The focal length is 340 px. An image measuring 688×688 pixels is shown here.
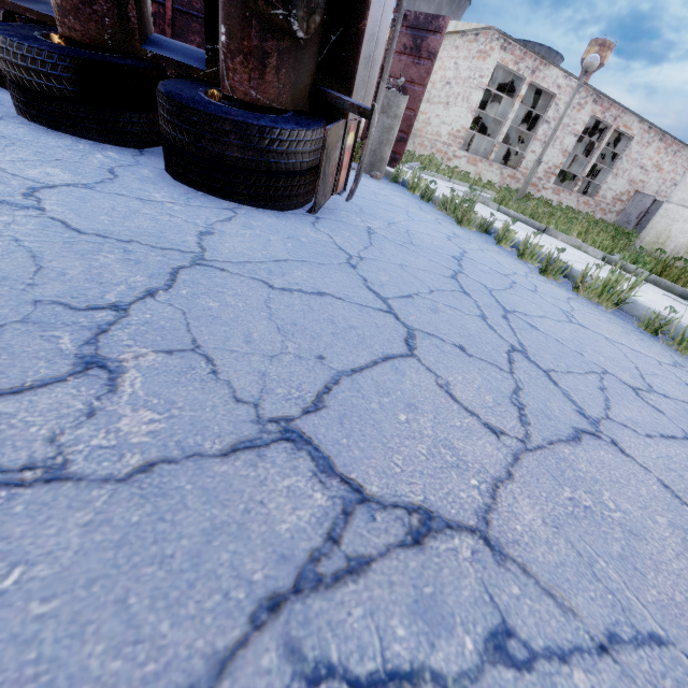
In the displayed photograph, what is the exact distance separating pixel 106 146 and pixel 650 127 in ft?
82.1

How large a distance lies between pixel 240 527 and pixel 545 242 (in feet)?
23.3

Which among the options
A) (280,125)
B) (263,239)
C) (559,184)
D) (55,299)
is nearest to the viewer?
(55,299)

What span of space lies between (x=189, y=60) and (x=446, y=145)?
14.5 meters

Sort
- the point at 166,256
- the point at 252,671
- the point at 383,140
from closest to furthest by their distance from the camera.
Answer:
the point at 252,671, the point at 166,256, the point at 383,140

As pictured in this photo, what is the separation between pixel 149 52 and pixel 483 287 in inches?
133

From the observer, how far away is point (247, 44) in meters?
2.37

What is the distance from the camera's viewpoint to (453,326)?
191cm

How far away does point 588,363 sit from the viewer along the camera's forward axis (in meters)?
2.04

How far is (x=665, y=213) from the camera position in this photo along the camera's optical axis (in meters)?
7.02

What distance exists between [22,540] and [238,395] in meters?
0.53

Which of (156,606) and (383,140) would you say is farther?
(383,140)

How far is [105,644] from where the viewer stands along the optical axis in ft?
1.73

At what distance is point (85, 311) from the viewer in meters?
1.13

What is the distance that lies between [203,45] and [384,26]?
6638mm

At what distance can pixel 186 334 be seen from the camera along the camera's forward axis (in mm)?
1185

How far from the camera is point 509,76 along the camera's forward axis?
16562mm

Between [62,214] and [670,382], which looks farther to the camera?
[670,382]

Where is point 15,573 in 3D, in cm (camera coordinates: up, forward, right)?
(-38, 56, -54)

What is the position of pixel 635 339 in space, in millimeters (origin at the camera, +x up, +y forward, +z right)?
(39, 2762, 2343)

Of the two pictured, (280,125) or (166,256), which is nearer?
(166,256)

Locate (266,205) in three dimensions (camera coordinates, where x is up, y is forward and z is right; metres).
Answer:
(1.09, 2.71, -0.61)

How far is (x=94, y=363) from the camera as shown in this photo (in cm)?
96
